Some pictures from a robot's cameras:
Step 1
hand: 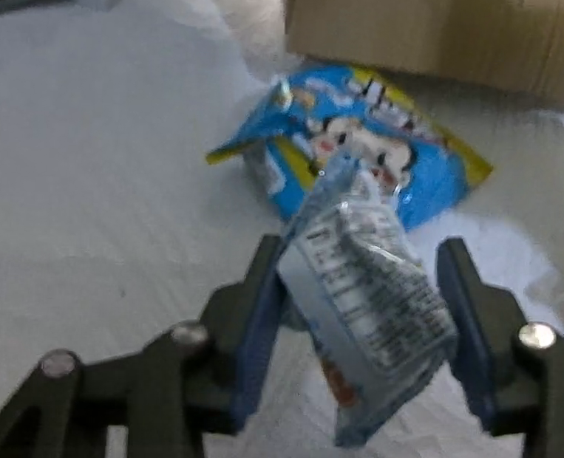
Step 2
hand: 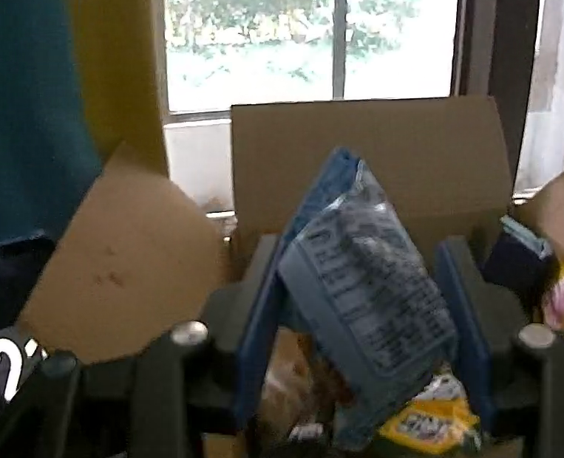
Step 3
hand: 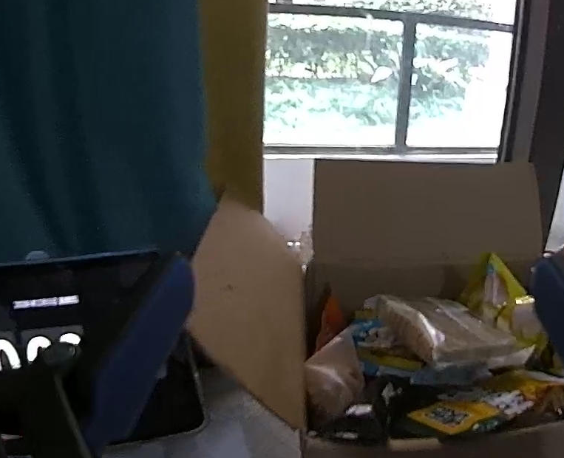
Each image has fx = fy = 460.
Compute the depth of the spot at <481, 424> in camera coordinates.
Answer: 270 millimeters
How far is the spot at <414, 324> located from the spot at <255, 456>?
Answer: 197 millimeters
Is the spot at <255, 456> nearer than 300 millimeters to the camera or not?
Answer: nope
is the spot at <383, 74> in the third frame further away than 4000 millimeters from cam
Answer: nope
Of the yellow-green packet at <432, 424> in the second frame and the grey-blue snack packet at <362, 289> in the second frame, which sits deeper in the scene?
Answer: the yellow-green packet
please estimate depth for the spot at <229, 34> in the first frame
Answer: 281 millimeters
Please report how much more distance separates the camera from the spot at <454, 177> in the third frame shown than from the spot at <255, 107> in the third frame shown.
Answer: 110 millimeters
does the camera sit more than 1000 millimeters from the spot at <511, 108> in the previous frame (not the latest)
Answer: nope
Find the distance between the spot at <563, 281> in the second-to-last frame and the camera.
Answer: 322 millimeters
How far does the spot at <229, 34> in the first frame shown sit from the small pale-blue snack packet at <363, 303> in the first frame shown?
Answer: 243 millimeters
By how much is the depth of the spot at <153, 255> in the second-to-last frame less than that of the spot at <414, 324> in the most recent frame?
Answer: 94 millimeters
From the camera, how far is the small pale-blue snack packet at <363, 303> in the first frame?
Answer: 93 millimeters
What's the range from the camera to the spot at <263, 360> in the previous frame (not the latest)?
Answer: 91 millimeters
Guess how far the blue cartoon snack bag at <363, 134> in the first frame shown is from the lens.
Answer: 184 millimeters
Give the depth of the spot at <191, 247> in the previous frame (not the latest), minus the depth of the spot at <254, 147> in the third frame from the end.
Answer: 115 millimeters
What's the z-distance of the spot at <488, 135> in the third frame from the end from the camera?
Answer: 255 millimeters
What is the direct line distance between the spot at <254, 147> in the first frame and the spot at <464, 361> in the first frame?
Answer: 142 millimeters
